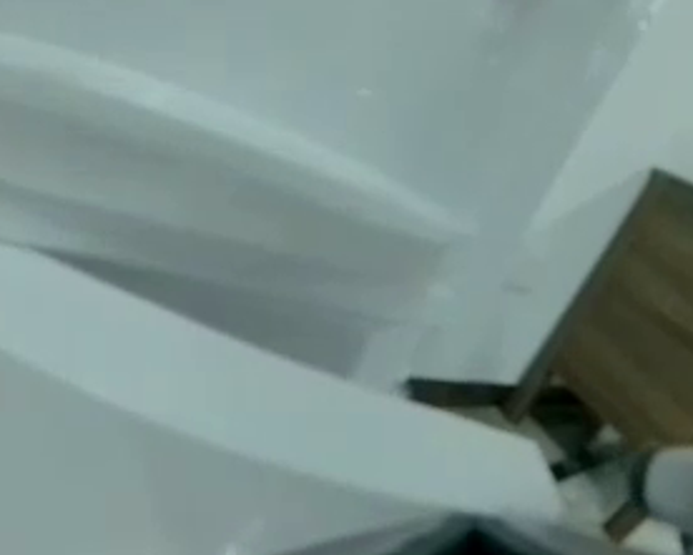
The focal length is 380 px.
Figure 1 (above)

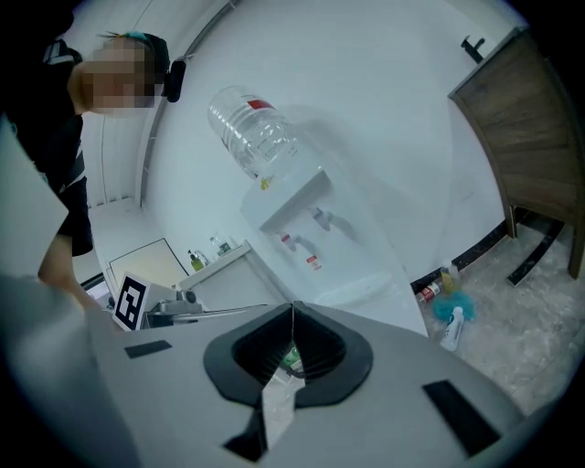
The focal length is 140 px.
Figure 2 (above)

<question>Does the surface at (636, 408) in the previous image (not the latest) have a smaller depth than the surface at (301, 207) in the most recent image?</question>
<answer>no</answer>
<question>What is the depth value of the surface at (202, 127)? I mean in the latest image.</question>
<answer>~736 mm</answer>
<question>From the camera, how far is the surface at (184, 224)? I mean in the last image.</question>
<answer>~1211 mm</answer>
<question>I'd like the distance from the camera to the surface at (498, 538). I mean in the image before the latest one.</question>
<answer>~77 mm</answer>
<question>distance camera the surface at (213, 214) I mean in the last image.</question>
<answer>~950 mm</answer>
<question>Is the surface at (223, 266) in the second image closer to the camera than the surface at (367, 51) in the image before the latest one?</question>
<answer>no</answer>
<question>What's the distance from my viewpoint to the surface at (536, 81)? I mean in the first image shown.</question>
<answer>~167 mm</answer>
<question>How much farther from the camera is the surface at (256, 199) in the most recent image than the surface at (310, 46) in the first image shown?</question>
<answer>218 mm</answer>
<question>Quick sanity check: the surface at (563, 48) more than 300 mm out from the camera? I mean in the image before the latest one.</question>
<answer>no</answer>
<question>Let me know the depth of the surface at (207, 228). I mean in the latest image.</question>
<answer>~1035 mm</answer>
